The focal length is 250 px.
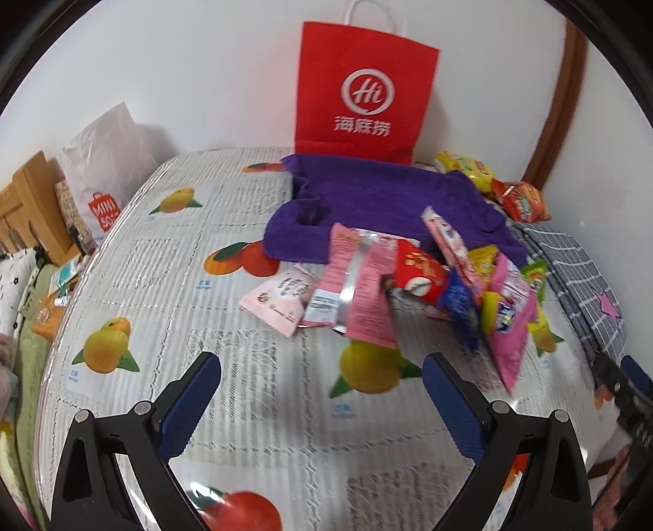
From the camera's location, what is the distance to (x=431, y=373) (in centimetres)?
10.0

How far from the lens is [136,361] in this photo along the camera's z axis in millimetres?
165

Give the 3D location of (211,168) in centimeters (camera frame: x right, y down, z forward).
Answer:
(-20.5, -21.1, 39.4)

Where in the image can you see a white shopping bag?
(106, 172)

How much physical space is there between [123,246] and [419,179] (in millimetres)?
477

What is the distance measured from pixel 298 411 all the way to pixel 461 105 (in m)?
0.658

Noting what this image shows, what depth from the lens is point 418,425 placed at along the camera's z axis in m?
0.159

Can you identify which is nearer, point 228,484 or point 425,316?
point 228,484

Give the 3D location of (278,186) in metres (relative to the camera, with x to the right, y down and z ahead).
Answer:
(-0.069, -0.150, 0.363)

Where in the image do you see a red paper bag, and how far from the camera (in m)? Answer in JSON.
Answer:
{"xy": [363, 90], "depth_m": 0.309}

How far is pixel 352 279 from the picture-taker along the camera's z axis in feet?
0.632

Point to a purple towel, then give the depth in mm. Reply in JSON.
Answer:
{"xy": [388, 204], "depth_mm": 350}

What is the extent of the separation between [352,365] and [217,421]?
11.2 centimetres

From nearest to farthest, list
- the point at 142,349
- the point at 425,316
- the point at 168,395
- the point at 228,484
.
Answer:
the point at 168,395 → the point at 228,484 → the point at 142,349 → the point at 425,316

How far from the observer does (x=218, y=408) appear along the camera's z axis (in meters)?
0.155

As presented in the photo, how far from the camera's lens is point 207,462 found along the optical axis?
0.126 meters

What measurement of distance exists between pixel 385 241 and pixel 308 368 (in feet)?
0.441

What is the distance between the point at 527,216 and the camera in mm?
383

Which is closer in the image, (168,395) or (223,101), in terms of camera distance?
(168,395)

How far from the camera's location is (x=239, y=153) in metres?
0.447
